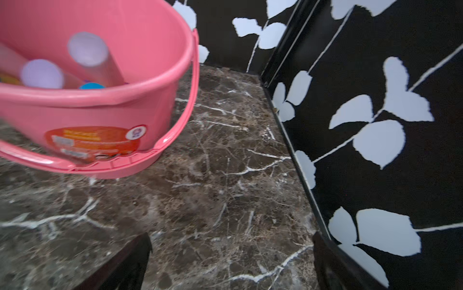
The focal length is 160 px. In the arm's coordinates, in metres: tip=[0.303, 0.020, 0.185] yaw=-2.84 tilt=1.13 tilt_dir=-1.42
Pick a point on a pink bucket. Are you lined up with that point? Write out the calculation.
Pink bucket: pixel (100, 113)
Where the gripper would land if lowered straight down: (192, 263)
Gap right in the image ≈ -0.105 m
Gap up in the image ≈ 0.082 m
Image right, in the arm's axes = (cos(yaw), sin(yaw)) = (cos(-2.84), sin(-2.84)) = (-0.955, -0.297)
Image up, in the arm's axes = (-sin(yaw), cos(yaw)) = (0.297, -0.955)
Move = gap right × image right + gap up × image up = -0.105 × (-0.955, -0.297) + 0.082 × (0.297, -0.955) = (0.125, -0.047) m
Goal = tip + move = (0.303, 0.020) + (0.125, -0.047) = (0.428, -0.027) m
Length of the move = √(0.125² + (-0.047)²) = 0.134 m
Lined up (within 0.02 m)? 0.134 ≥ 0.02, so no
